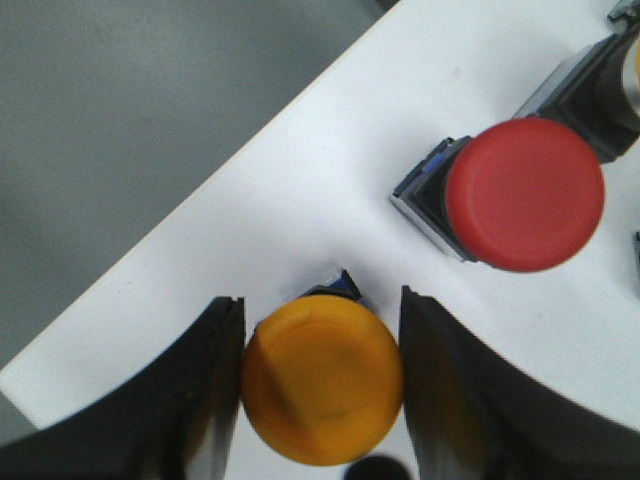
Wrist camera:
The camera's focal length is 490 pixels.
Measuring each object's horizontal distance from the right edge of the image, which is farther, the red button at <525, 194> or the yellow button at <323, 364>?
The yellow button.

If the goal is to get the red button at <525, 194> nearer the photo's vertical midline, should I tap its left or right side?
Right.

